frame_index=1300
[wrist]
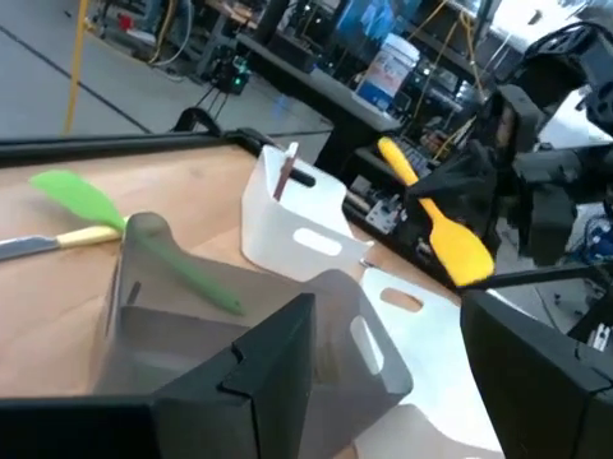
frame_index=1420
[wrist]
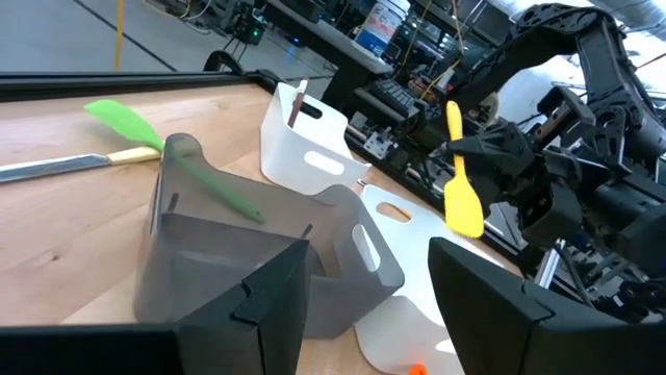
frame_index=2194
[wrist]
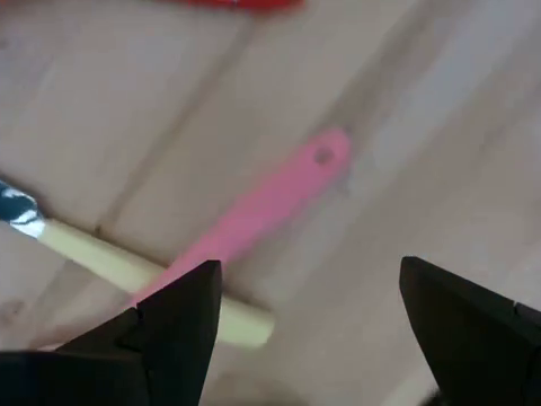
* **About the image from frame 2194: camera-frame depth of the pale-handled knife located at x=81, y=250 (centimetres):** 15.9
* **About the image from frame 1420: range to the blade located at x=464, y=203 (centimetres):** 33.9
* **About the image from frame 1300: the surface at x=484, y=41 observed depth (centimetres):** 423.1
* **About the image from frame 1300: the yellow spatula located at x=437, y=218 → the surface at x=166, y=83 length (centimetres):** 419.5
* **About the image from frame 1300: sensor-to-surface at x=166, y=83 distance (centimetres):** 405.5
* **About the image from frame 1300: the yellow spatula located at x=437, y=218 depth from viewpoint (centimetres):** 35.7
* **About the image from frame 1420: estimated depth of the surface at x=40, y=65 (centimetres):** 182.8
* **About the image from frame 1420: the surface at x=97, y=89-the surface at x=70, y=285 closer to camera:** surface at x=70, y=285
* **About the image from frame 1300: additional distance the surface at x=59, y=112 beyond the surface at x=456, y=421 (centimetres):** 222.4
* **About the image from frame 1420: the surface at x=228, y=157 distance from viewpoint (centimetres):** 44.8
